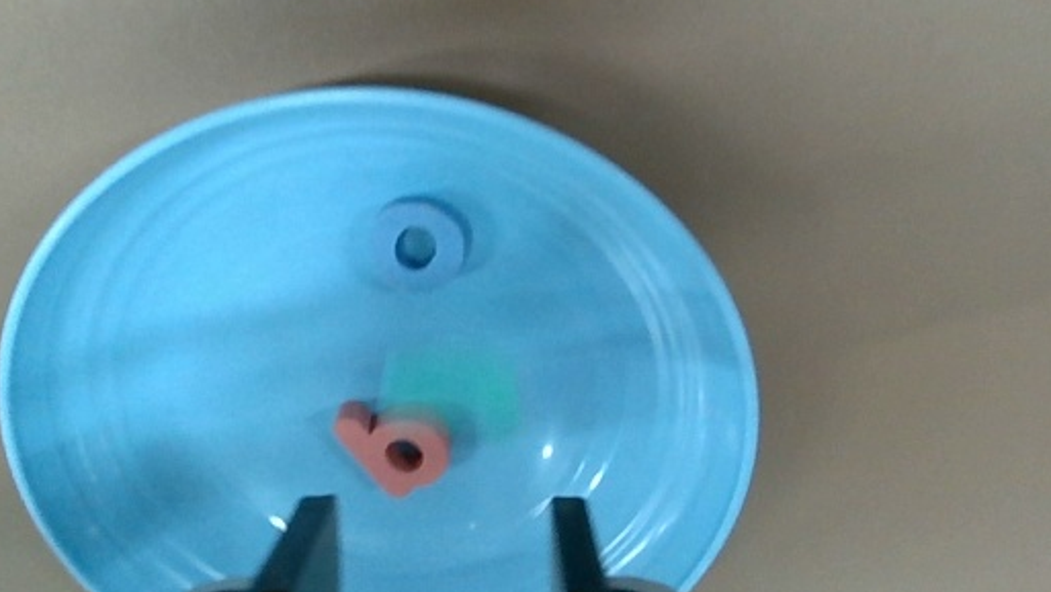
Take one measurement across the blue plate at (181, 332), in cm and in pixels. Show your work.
Real span ≈ 19.2 cm
Edges: (36, 251), (723, 540)
Apparent span = sqrt((723 - 36)^2 + (540 - 251)^2) = 745 px
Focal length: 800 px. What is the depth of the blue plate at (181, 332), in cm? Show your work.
Depth = focal length * real span / apparent span = 800 * 19.2 / 745 = 20.6 cm
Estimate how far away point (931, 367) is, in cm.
23.0
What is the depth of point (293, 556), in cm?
13.3
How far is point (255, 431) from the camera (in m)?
0.229
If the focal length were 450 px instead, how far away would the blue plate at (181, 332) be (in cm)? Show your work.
Depth = focal length * real span / apparent span = 450 * 19.2 / 745 = 11.6 cm
